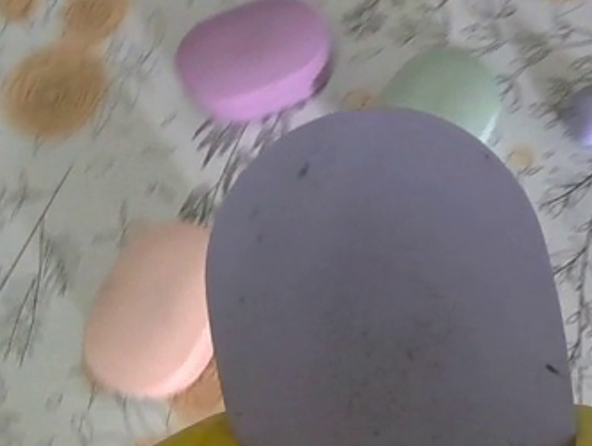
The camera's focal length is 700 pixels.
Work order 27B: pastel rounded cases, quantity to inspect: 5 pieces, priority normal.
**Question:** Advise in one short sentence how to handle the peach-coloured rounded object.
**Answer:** Grip it gently but securely by its sides, as its smooth surface may slip.

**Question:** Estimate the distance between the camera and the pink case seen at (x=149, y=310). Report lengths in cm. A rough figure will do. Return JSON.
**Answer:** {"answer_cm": 24}

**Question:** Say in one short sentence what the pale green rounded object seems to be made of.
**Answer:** It seems to be made of smooth plastic.

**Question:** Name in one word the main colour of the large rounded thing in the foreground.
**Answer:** Purple

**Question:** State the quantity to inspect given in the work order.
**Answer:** 5 pieces

